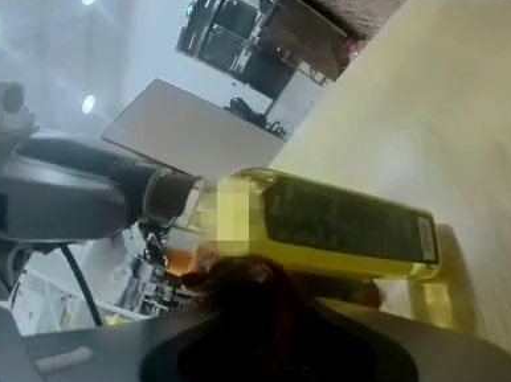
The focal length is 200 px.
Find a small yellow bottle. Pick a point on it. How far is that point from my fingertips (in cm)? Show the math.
Where the fingertips would meet: pixel (271, 291), depth ≈ 10.7 cm
Small yellow bottle: pixel (317, 228), depth ≈ 11.1 cm
Ahead = object depth - fingertip depth = 11.1 - 10.7 = 0.4 cm
Right of the fingertips ≈ 2.6 cm
Down from the fingertips ≈ -3.6 cm
Distance = sqrt(ahead^2 + right^2 + down^2) = sqrt(0.4^2 + 2.6^2 + (-3.6)^2) = 4.5 cm
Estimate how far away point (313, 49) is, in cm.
143.3
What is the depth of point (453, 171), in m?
0.136
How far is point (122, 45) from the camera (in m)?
3.466
